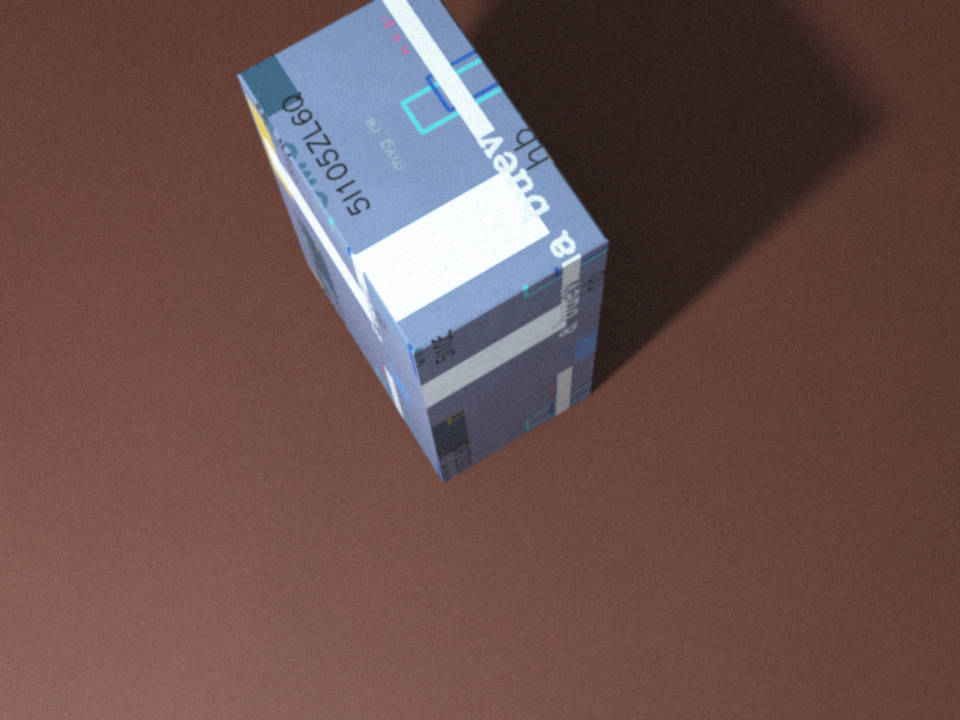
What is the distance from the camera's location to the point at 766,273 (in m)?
0.599

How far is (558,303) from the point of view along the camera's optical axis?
0.465m

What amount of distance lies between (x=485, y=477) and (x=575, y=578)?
51 millimetres

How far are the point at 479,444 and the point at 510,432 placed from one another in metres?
0.016

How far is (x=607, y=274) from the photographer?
1.971 ft

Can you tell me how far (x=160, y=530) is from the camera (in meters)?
0.574

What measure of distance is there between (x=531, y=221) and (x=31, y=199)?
0.872 feet

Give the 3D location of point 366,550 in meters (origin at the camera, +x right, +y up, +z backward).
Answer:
(-0.042, -0.071, -0.569)

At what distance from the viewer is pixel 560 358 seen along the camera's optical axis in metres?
0.518

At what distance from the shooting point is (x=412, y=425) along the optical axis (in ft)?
1.850

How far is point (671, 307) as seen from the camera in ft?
1.954

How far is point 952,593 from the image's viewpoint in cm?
55.7

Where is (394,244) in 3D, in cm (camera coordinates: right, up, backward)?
(-2.5, 3.3, -44.1)

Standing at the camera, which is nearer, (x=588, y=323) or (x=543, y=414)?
(x=588, y=323)

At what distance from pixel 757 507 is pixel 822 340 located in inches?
2.81

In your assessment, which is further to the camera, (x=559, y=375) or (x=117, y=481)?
(x=117, y=481)

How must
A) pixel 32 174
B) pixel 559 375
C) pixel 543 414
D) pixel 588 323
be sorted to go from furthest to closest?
pixel 32 174 > pixel 543 414 > pixel 559 375 > pixel 588 323
